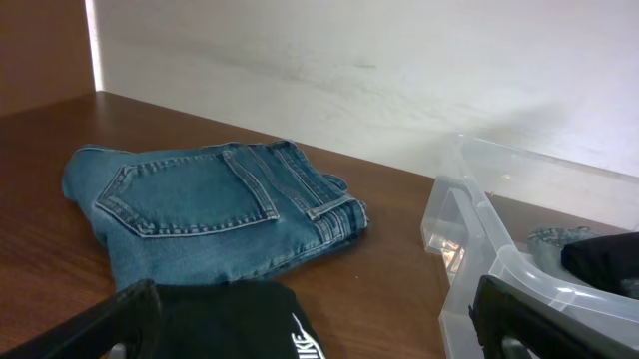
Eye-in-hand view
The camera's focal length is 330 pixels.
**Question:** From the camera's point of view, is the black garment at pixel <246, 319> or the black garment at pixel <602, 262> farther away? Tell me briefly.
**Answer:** The black garment at pixel <602, 262> is further.

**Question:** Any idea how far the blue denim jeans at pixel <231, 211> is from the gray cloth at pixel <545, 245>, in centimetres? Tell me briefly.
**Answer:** ~40.5 cm

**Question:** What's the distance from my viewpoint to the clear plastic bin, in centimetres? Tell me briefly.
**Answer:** Maybe 42.8 cm.

